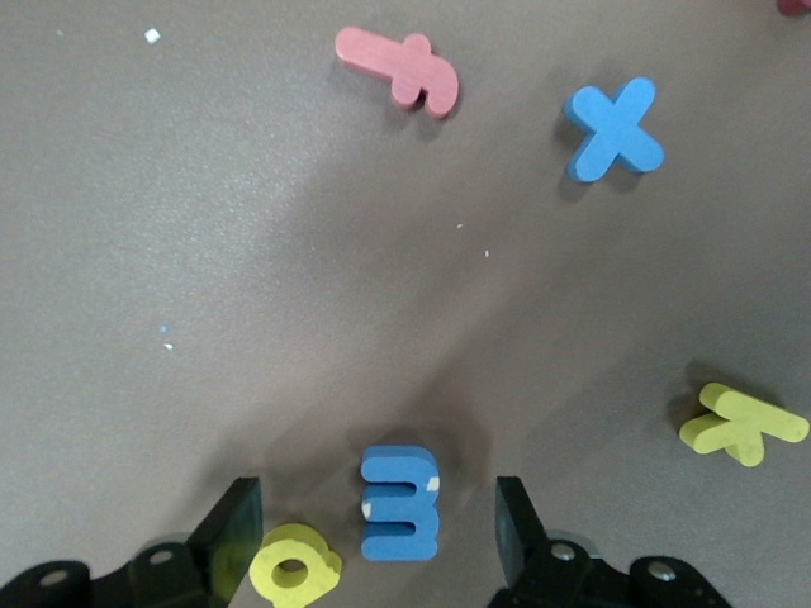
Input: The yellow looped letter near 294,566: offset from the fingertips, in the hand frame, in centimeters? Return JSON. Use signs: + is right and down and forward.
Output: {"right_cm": -2.8, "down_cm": 2.2, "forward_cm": -0.5}
